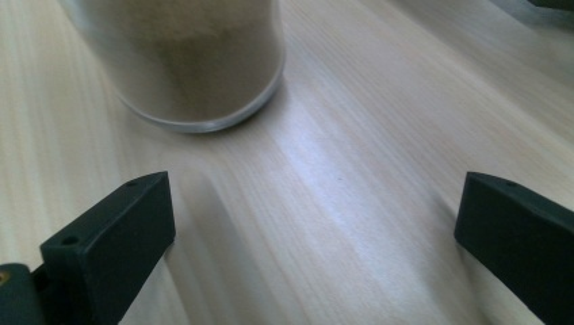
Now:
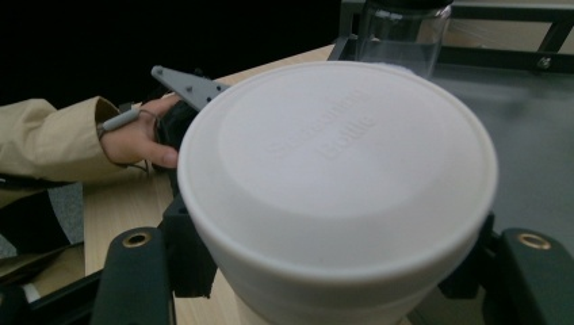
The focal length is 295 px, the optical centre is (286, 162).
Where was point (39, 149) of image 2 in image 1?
out of view
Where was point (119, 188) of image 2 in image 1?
out of view
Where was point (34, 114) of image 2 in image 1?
out of view
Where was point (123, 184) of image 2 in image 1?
out of view
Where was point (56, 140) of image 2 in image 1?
out of view
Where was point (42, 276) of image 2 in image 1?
out of view
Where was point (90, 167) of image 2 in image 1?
out of view
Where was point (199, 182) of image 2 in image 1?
out of view
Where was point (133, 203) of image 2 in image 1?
out of view
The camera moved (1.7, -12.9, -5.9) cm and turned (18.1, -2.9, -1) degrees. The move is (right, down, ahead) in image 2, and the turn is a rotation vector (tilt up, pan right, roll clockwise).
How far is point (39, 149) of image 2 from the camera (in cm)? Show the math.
In image 1: out of view, so can't triangulate
Depth ≈ 24.6 cm
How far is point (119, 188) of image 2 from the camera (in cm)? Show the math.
In image 1: out of view, so can't triangulate
Depth ≈ 31.7 cm
